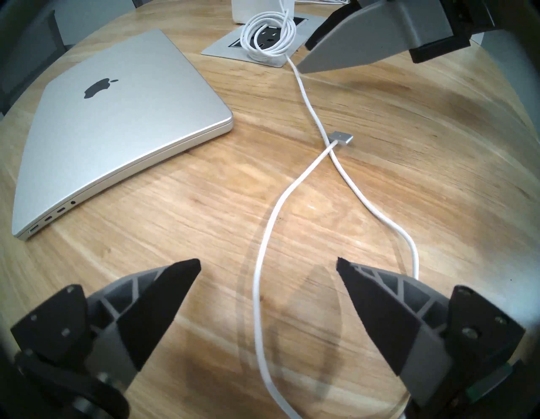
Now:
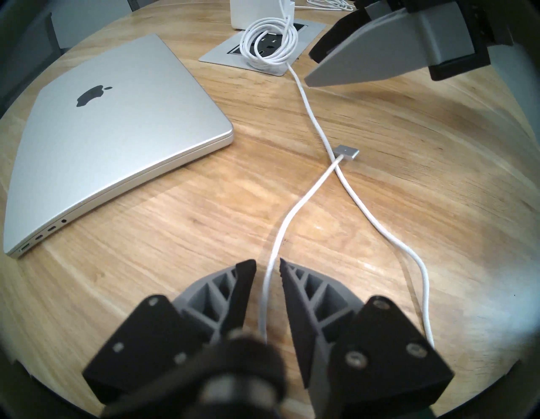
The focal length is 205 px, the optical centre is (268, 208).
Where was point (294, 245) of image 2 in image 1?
[289, 222]
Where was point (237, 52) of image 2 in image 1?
[238, 45]
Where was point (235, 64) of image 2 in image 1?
[236, 57]
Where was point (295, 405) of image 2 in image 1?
[289, 374]
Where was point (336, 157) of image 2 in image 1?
[330, 142]
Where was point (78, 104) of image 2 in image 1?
[86, 96]
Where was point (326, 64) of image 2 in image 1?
[316, 51]
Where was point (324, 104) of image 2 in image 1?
[320, 93]
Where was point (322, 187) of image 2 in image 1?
[316, 170]
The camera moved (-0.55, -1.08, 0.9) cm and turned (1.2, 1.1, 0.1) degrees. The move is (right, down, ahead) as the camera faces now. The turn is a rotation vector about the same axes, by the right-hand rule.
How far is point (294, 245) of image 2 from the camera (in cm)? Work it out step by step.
Match in image 1: (289, 222)
Lens distortion: small
Corrected for the turn = (289, 222) rotated by (-1.2, -1.1, -0.1) degrees = (285, 226)
Parallax in y = 226 - 245 = -19 px
Pixels from centre = 226 - 208 = 18 px
Depth = (focal length * move down - pixels from centre * move ahead) / parallax = (205 * (-1.08) - 18 * 0.9) / (-19) = (-221.4 - 16.2) / (-19) = -237.6 / (-19) = 12.5 cm
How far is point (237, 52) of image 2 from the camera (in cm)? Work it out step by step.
Match in image 1: (238, 45)
Lens distortion: too large to triangulate
Depth by eye: about 25.9 cm
